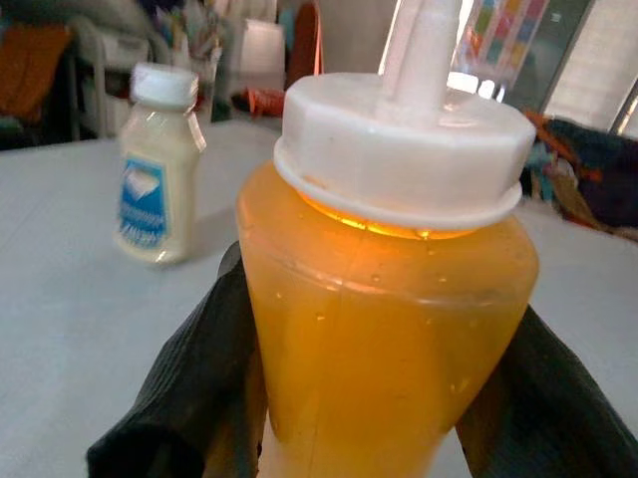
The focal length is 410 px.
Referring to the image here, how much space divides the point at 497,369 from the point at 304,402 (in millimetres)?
30

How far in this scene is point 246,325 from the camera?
61mm

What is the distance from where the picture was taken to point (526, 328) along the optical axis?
61 millimetres

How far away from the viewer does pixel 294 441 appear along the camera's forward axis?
0.229ft

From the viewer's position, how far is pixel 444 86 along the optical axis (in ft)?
0.187

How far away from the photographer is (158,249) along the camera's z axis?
28.6 centimetres

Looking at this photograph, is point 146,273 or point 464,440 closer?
point 464,440

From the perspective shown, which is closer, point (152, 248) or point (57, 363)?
point (57, 363)

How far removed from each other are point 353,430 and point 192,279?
0.809ft

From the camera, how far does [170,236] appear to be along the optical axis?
0.941 feet

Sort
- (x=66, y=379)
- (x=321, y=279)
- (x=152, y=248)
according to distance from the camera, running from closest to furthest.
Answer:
(x=321, y=279) → (x=66, y=379) → (x=152, y=248)

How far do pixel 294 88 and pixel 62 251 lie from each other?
293 millimetres

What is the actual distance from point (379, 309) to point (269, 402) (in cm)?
2.9

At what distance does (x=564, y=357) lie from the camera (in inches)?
2.31

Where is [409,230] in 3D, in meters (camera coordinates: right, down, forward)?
(0.013, -0.001, 0.057)

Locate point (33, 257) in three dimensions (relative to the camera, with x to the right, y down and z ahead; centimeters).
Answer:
(-19.5, 1.5, 27.7)

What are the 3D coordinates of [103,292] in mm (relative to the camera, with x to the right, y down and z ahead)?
(-137, 37, 259)

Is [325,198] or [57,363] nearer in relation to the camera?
[325,198]

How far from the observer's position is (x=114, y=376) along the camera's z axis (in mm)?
202

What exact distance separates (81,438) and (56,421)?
0.015m

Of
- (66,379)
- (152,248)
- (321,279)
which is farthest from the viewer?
(152,248)

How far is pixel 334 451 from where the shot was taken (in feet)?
0.223
